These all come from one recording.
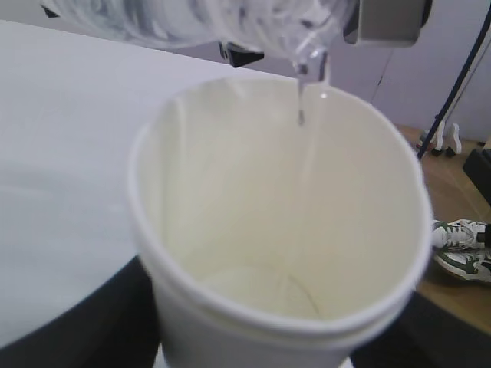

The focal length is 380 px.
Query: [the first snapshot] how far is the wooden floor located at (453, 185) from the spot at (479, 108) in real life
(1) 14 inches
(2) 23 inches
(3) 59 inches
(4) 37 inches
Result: (2)
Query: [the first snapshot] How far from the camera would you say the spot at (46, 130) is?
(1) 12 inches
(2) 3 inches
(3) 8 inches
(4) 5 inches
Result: (1)
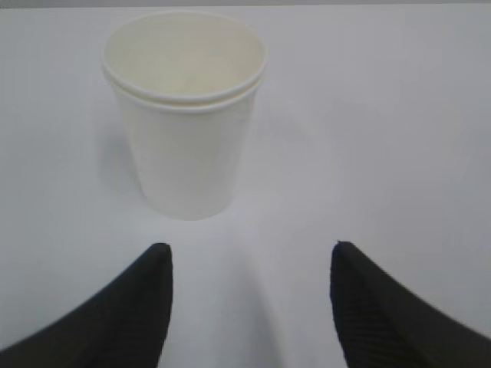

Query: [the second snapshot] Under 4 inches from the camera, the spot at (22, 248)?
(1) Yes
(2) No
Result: (2)
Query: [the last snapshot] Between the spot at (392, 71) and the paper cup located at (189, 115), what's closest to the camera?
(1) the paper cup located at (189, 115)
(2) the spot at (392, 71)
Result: (1)
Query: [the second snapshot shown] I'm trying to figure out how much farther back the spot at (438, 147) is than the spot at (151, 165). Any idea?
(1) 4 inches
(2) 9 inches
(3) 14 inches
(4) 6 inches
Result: (1)
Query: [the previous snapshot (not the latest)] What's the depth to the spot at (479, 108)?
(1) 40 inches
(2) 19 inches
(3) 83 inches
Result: (3)
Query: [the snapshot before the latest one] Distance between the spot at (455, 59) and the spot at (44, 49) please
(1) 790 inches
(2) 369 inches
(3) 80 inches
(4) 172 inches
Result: (3)
